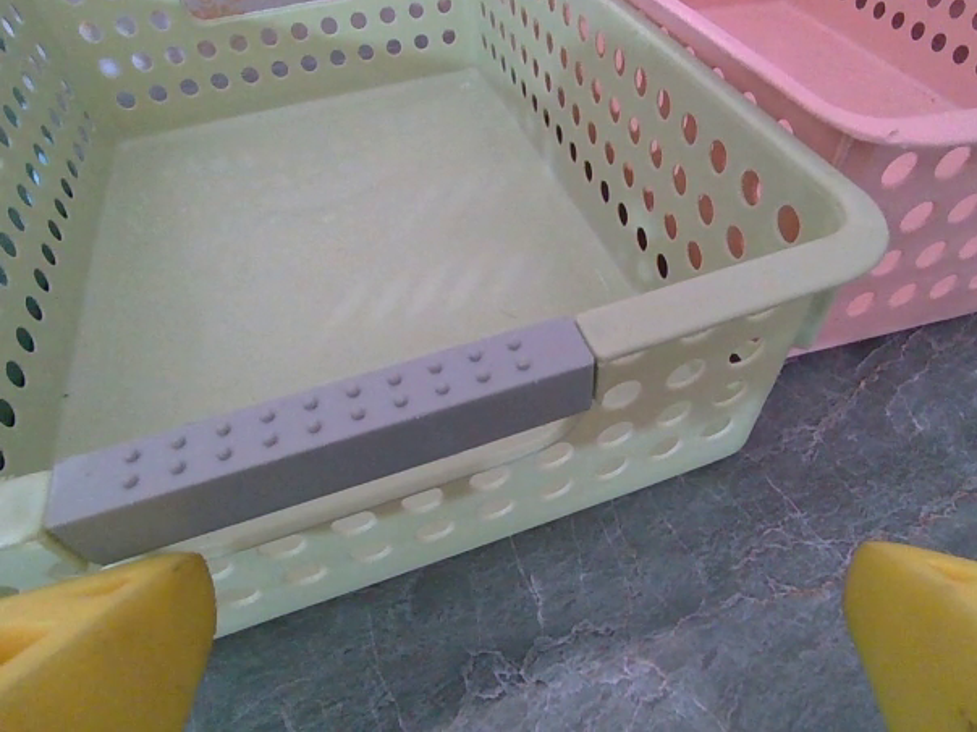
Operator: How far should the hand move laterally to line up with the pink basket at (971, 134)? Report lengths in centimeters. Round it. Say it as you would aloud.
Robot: right nine centimetres
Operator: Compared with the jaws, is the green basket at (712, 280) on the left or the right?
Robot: right
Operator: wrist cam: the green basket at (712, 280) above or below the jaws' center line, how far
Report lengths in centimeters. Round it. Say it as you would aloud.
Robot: up three centimetres
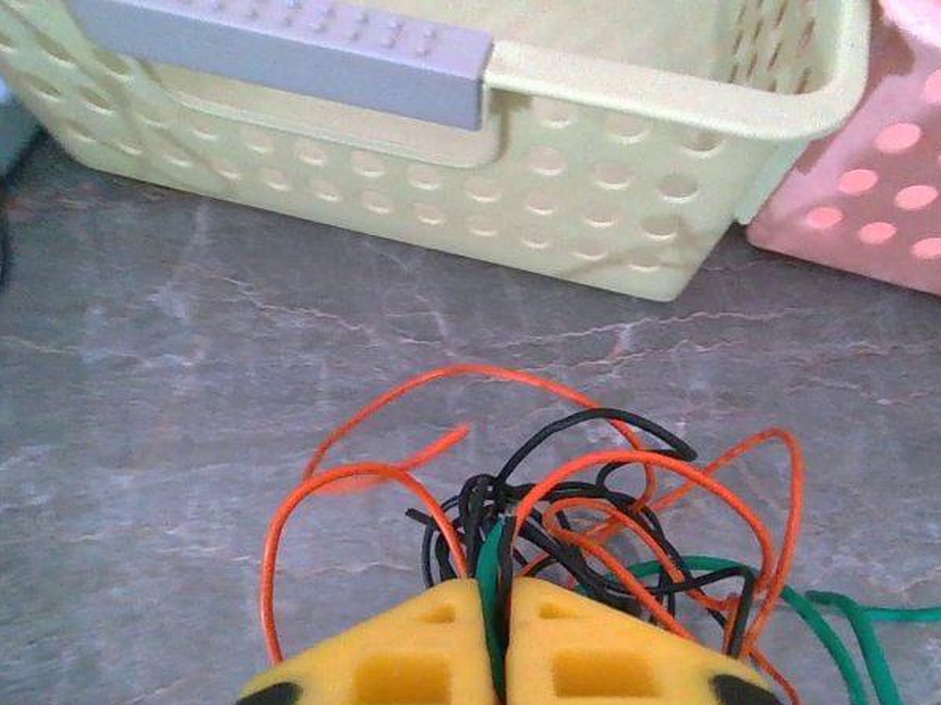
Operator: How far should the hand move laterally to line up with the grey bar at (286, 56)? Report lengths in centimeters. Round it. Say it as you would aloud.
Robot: left four centimetres
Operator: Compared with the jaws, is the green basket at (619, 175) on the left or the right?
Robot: right
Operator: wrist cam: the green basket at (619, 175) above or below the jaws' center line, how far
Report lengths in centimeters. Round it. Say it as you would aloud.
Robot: up five centimetres
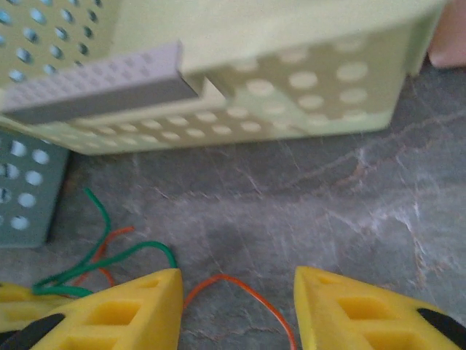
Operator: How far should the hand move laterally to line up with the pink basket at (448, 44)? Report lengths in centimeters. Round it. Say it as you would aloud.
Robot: right eight centimetres
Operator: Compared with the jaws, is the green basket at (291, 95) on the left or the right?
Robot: right
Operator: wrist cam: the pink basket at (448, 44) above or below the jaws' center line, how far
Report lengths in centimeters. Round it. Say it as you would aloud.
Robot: up seven centimetres
